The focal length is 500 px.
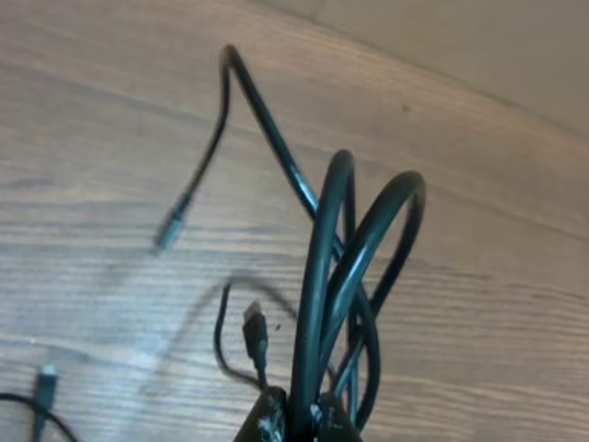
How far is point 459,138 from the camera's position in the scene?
1.985 ft

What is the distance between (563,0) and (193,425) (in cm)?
54.6

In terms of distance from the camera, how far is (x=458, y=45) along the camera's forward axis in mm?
585

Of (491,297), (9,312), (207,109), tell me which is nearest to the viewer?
(9,312)

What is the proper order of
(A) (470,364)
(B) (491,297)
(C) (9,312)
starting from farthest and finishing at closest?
(B) (491,297)
(A) (470,364)
(C) (9,312)

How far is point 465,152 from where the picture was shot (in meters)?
0.603

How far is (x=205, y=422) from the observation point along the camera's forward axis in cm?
37.6

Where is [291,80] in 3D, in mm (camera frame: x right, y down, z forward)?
(-2, -146, 524)

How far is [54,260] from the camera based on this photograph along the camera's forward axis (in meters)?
0.370

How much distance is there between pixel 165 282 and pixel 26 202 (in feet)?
0.386

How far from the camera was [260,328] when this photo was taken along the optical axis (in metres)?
0.413

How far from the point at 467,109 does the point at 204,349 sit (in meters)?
0.448

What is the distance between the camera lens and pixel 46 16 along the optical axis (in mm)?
432

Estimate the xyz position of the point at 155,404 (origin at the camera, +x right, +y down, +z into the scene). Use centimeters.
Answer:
(-10.3, 13.6, 36.6)

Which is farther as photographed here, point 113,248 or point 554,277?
point 554,277

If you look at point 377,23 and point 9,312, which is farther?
point 377,23

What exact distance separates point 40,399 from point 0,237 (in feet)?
0.388

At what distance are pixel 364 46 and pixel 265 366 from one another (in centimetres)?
38.5

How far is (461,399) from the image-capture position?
18.94 inches

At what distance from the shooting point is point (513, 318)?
54.6cm

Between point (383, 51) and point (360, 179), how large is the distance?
7.19 inches

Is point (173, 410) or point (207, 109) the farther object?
point (207, 109)

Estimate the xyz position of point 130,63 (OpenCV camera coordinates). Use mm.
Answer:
(-145, -140, 452)
